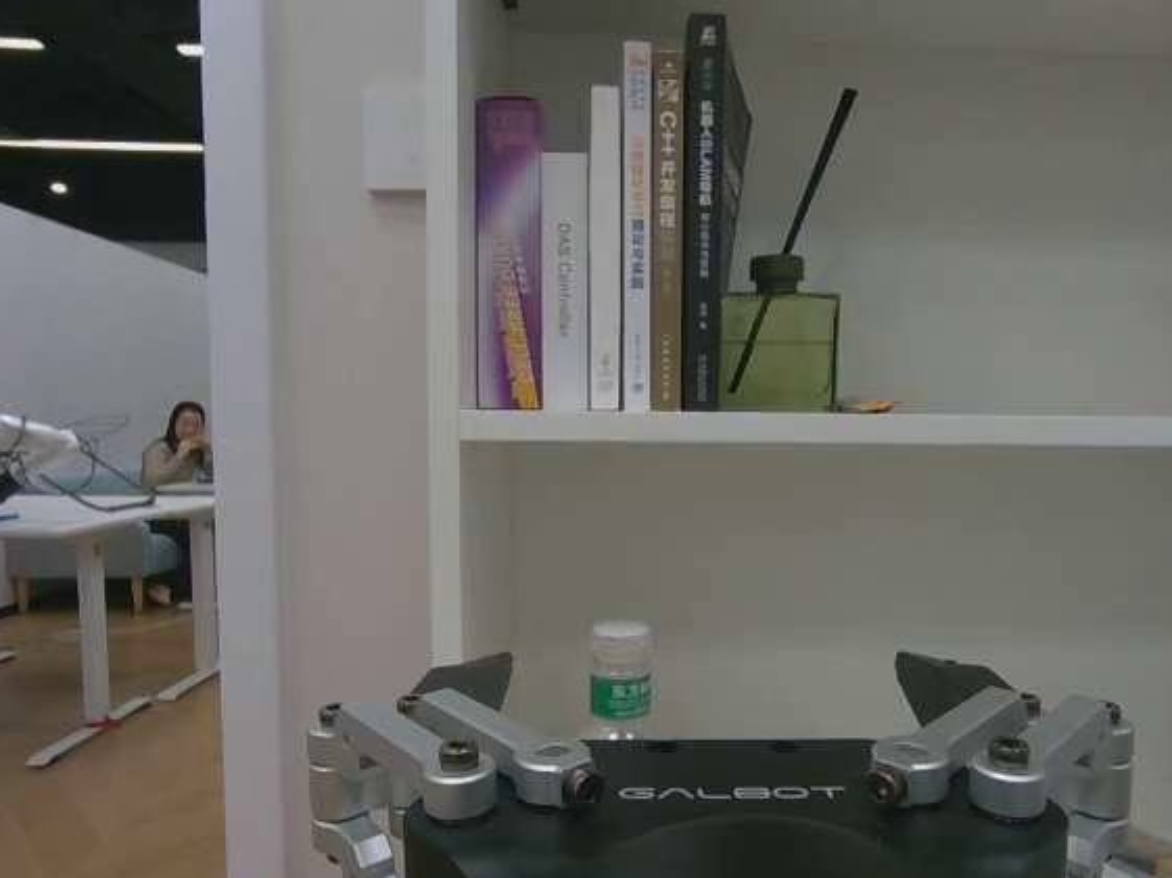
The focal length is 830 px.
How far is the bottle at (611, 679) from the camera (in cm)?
55.3
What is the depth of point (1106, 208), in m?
0.74
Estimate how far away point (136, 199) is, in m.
5.09
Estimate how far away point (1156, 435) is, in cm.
51.1
